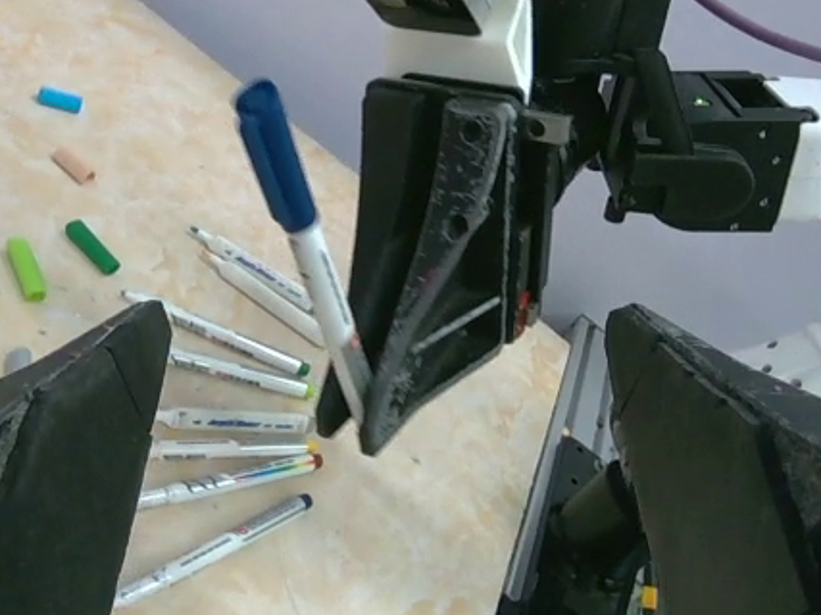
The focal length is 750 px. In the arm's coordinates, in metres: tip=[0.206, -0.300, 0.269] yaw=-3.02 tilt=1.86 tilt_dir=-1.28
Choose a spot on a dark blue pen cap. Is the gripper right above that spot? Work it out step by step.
Dark blue pen cap: pixel (266, 133)
Spot straight below the gripper: below the picture
Gap right in the picture ≈ -0.035 m
Gap up in the picture ≈ 0.048 m
Picture right, in the arm's axes = (cos(yaw), sin(yaw)) = (cos(-3.02), sin(-3.02)) = (-0.993, -0.121)
Picture up, in the arm's axes = (-sin(yaw), cos(yaw)) = (0.121, -0.993)
Move = gap right * picture right + gap up * picture up = -0.035 * (-0.993, -0.121) + 0.048 * (0.121, -0.993) = (0.041, -0.043) m
New position = tip + move = (0.206, -0.300) + (0.041, -0.043) = (0.247, -0.343) m
Length of the move = sqrt(0.041^2 + (-0.043)^2) = 0.059 m
Lined up (within 0.02 m)? 0.059 >= 0.02, so no
